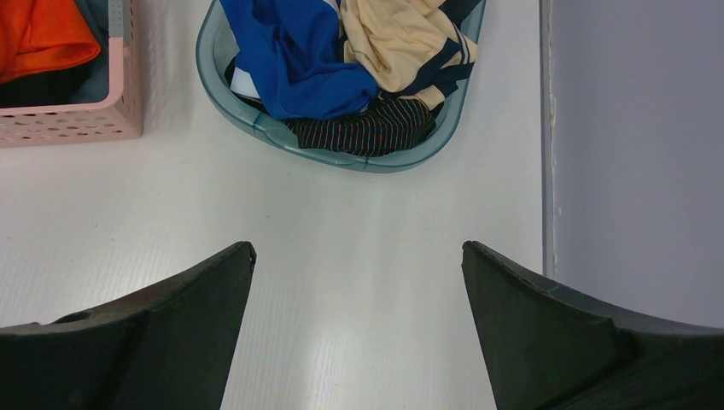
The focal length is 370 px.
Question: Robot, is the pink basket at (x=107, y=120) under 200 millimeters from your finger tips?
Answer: No

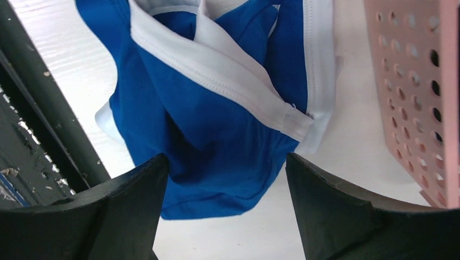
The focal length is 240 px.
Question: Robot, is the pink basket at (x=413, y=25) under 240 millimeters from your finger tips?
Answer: Yes

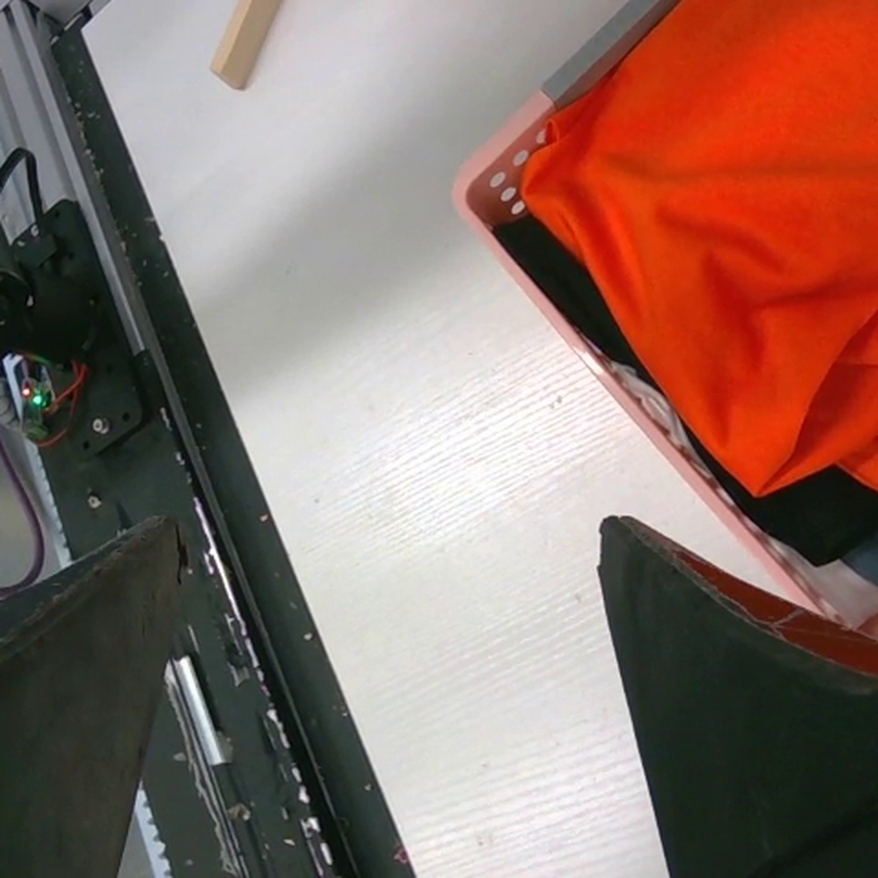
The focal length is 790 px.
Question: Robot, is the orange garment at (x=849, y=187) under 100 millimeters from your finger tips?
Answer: No

